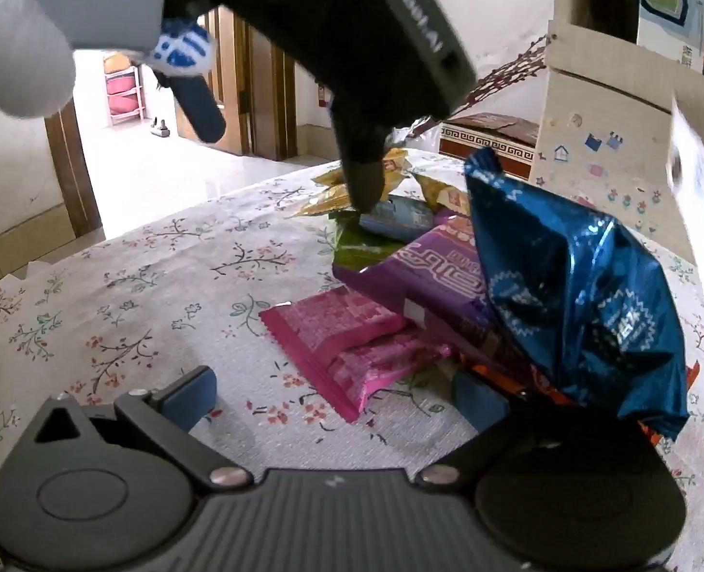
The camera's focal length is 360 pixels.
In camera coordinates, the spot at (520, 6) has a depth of 57.8 cm.
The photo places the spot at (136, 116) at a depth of 230.2 cm.
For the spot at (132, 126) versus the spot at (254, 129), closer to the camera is the spot at (254, 129).
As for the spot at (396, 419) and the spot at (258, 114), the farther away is the spot at (258, 114).
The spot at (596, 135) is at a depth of 28.5 cm.
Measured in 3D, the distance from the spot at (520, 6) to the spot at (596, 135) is 58.8 cm.
